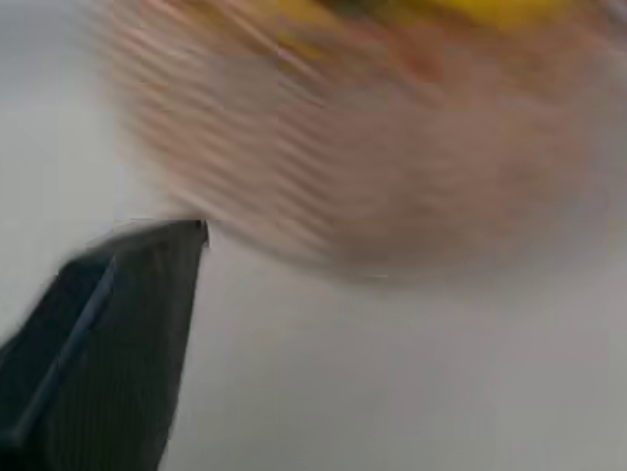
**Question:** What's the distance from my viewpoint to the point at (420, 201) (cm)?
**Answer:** 21.8 cm.

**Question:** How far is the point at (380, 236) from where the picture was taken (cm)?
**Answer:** 22.9 cm.

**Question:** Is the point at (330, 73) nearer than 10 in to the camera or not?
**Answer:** Yes.

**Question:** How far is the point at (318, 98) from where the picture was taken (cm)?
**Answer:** 18.4 cm.

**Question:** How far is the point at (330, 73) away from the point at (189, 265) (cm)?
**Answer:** 9.2 cm.

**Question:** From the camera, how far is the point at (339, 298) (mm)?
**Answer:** 231 mm.

